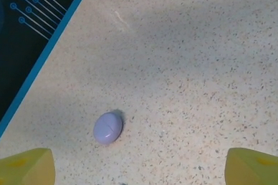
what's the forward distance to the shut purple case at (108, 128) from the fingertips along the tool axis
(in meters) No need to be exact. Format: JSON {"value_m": 0.26}
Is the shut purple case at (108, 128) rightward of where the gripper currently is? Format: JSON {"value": false}
